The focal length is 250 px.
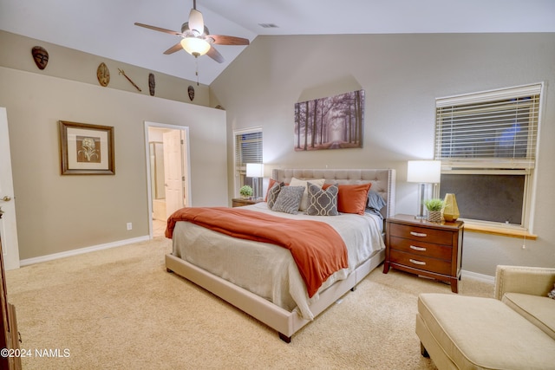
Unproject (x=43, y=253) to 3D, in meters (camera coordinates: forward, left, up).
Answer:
(3.48, 3.28, -0.96)

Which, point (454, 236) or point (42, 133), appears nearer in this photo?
point (454, 236)

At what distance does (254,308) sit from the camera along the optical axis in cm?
202

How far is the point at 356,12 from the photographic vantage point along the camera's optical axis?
2.90m

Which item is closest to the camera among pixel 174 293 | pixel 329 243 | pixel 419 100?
pixel 329 243

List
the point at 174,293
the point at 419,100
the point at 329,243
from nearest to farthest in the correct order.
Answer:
the point at 329,243 < the point at 174,293 < the point at 419,100

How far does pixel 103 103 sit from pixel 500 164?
5407mm

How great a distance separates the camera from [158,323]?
6.91 ft

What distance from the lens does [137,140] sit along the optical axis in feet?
14.2

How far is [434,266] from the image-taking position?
264 centimetres

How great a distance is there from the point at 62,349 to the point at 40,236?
2414 mm

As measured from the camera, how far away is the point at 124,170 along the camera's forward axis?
4.20 m

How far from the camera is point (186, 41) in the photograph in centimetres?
262

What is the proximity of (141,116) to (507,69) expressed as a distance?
508 centimetres

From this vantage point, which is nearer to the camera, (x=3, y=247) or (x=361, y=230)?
(x=361, y=230)

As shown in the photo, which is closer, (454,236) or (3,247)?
(454,236)

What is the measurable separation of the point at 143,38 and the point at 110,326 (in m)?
4.36

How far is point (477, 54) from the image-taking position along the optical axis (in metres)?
2.72

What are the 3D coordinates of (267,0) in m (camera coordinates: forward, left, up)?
(3.22, 0.13, 2.40)

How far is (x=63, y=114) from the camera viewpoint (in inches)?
140

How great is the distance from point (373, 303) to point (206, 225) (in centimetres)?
183

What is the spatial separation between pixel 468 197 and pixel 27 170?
565 centimetres

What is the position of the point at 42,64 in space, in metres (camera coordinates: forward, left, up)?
(3.72, 3.51, 1.81)
